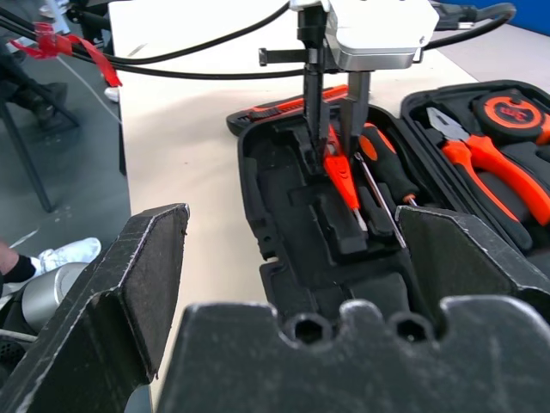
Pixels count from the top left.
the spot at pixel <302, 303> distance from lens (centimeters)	19.7
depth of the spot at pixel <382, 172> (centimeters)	26.3
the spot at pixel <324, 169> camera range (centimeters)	26.7
